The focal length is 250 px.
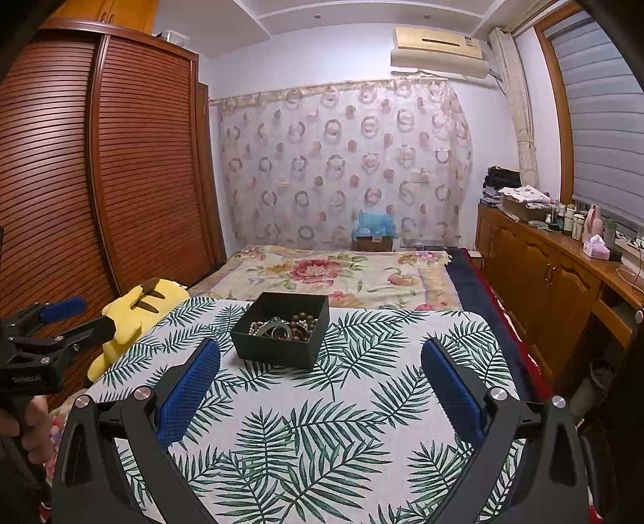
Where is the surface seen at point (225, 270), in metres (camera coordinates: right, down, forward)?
(-0.542, -0.008, 1.340)

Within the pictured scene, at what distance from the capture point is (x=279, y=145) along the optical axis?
202.2 cm

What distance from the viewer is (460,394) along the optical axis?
0.237ft

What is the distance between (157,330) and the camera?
1.483ft

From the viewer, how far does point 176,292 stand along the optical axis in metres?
0.778

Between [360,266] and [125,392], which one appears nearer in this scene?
[125,392]

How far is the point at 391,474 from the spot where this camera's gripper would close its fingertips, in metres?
0.199

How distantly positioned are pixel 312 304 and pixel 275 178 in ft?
6.523

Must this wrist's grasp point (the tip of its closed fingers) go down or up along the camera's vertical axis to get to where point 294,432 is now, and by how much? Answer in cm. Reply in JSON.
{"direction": "down", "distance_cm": 15.5}

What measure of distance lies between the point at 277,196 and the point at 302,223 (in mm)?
352

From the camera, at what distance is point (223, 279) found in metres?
1.195

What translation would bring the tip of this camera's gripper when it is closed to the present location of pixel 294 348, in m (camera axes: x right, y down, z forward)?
(-0.038, 0.069, 0.202)

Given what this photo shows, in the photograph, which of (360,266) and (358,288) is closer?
(358,288)

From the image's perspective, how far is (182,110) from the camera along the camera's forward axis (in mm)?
1016

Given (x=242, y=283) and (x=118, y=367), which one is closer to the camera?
(x=118, y=367)

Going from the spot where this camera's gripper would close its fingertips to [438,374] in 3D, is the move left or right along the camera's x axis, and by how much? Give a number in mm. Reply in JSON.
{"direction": "right", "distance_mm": 50}

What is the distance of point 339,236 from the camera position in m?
2.282

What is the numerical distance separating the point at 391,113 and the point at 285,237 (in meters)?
1.518

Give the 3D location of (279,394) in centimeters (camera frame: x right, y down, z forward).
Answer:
(-5.7, 16.8, 30.7)

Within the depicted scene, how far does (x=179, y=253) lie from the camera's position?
46.24 inches

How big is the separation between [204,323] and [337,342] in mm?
282

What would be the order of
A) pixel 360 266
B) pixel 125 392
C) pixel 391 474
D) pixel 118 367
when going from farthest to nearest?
pixel 360 266 > pixel 118 367 > pixel 125 392 > pixel 391 474

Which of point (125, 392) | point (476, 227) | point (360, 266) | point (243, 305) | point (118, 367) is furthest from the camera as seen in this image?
point (476, 227)

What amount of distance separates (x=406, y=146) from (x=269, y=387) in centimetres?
212.2

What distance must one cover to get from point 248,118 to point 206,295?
1812 mm

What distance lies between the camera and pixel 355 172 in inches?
80.11

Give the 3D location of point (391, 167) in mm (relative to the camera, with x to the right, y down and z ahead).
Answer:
(614, -908, 1953)
